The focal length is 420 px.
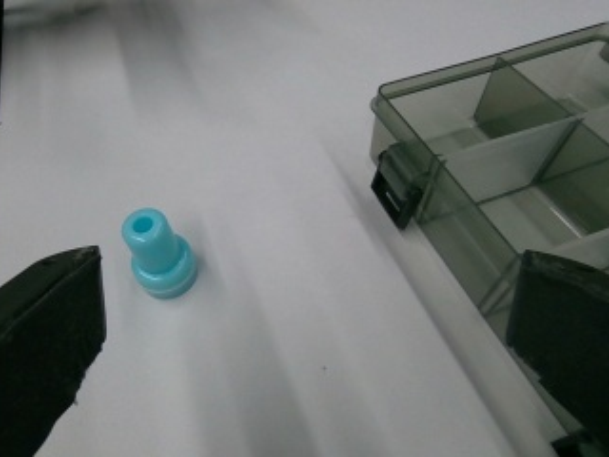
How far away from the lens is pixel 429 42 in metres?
0.285

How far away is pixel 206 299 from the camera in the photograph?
17.5 cm

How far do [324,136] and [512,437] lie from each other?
0.529ft

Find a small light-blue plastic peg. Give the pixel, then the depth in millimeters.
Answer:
(157, 252), 153 millimeters

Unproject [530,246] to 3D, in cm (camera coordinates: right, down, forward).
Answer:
(9.7, 0.8, 18.9)

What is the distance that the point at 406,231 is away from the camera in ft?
0.641

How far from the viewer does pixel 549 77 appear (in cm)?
22.5

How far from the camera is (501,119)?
0.213 meters

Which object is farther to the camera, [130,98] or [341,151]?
[130,98]

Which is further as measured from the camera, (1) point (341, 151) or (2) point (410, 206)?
(1) point (341, 151)

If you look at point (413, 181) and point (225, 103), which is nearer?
point (413, 181)

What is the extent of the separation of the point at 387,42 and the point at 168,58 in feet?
0.496

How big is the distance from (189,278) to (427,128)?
14.2cm

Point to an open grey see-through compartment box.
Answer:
(547, 143)

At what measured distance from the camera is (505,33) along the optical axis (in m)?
0.289

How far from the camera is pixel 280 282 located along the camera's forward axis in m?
0.180

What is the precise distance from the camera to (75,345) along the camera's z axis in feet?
0.233

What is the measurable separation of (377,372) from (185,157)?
14.8cm

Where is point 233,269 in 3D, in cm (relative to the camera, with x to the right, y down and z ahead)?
(-3.2, 1.8, 18.4)
